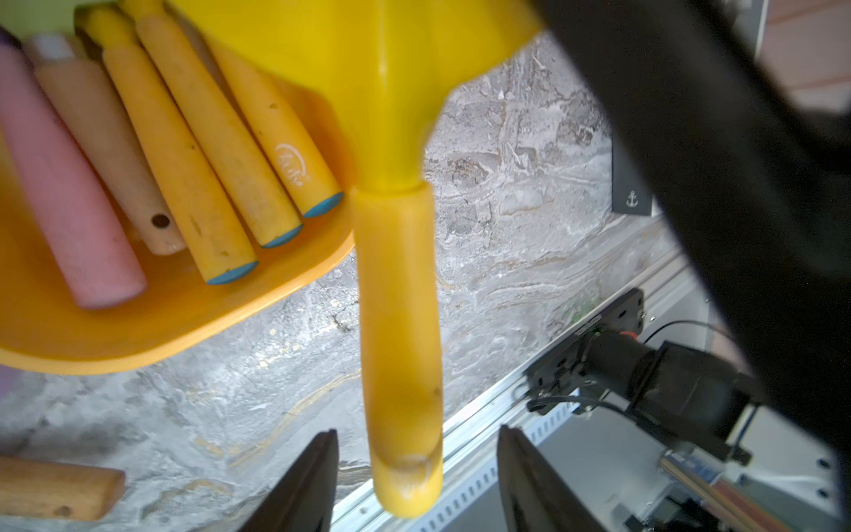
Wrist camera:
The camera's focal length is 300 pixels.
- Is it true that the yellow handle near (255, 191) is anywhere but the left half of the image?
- No.
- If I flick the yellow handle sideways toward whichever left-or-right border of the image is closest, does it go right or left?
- Left.
